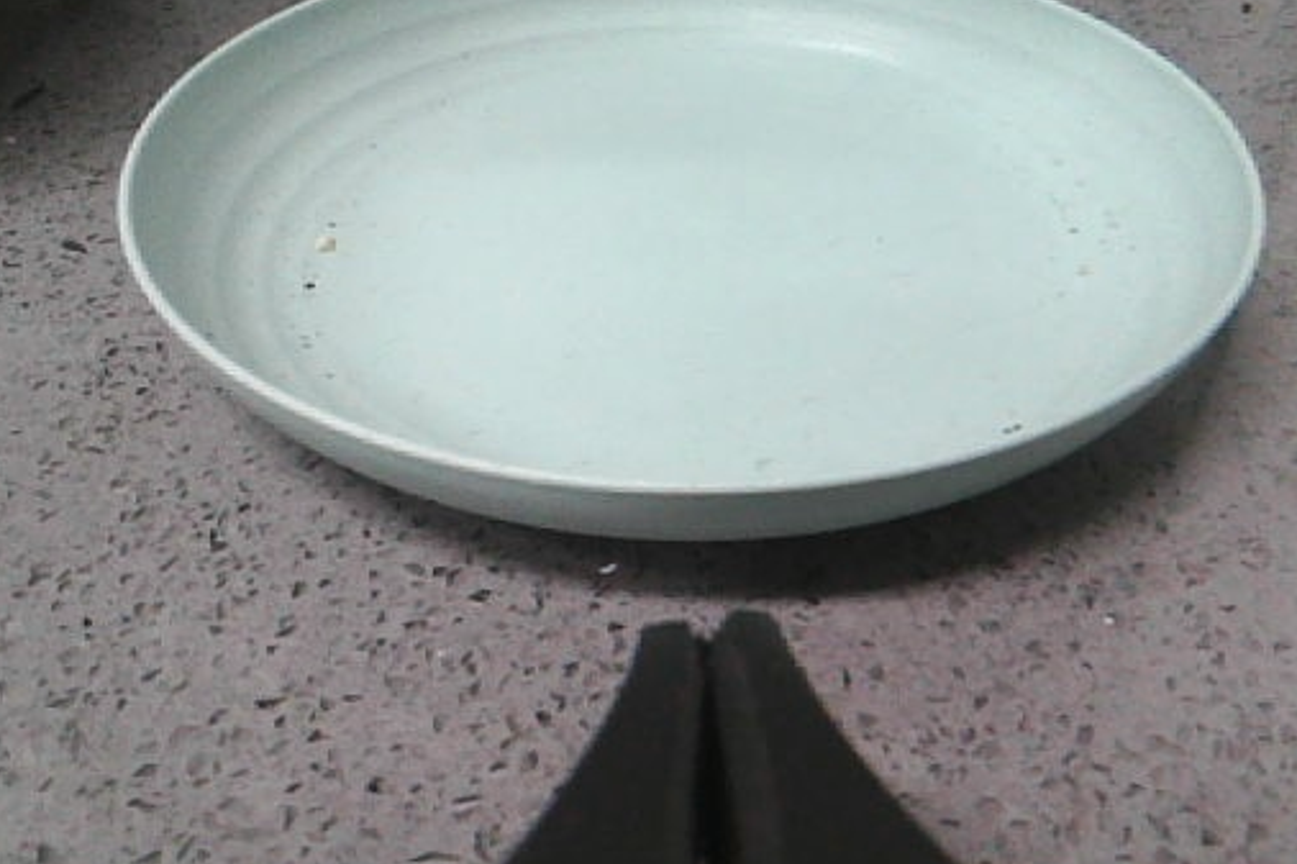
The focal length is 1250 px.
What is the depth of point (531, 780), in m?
0.155
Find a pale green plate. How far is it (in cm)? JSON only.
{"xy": [606, 234], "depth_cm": 25.0}
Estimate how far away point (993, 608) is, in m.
0.178
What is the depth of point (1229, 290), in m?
0.190
